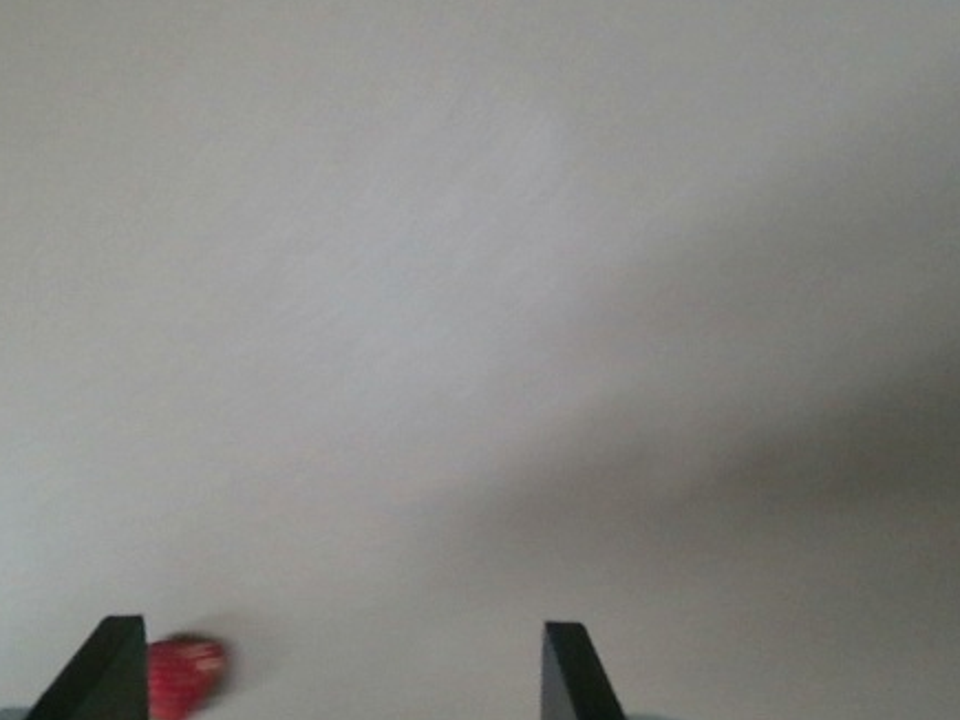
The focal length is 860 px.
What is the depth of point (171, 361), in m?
0.30
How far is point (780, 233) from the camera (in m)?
0.24
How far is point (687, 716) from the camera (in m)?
0.26
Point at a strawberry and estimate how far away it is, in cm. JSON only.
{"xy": [186, 663], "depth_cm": 31.3}
